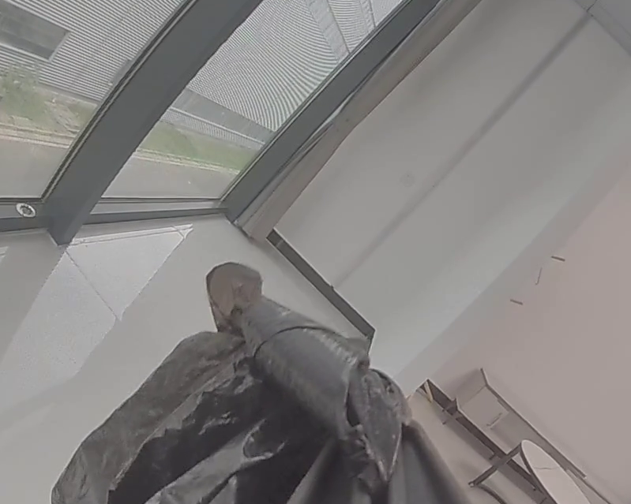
[request] how far away is the spot at 587,319 from the camera in this shot
Use a full sentence.
[reply] The spot at 587,319 sits 2.55m from the camera.
[request] What depth would a depth sensor at the camera report for the spot at 404,376? Use a full sentence.
[reply] The distance between the camera and the spot at 404,376 comes out to 1.75m.
[request] How much distance lies between the spot at 185,239 and the spot at 599,274, point to point? Use a full sentence.
[reply] As the crow flies, the spot at 185,239 to the spot at 599,274 is 2.72m.
[request] Are the camera and the spot at 307,201 separated by more than 2m? Reply YES or NO.
[reply] YES.
[request] At what distance from the camera does the spot at 599,274 appear? Use a full sentence.
[reply] The distance from the camera to the spot at 599,274 is 2.50m.
